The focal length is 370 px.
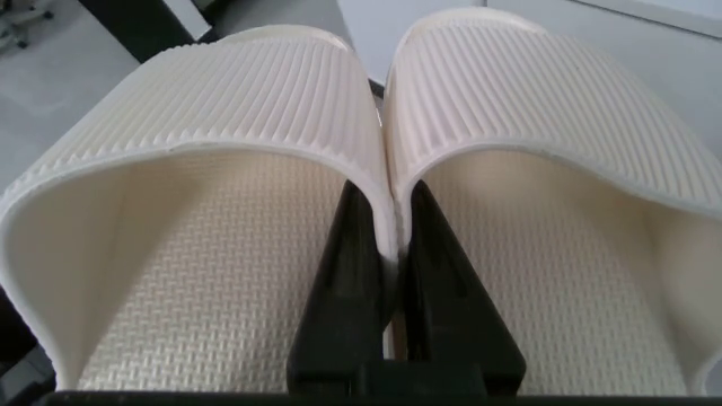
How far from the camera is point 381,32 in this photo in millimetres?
819

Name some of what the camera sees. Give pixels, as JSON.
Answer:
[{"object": "cream slippers", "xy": [226, 147]}]
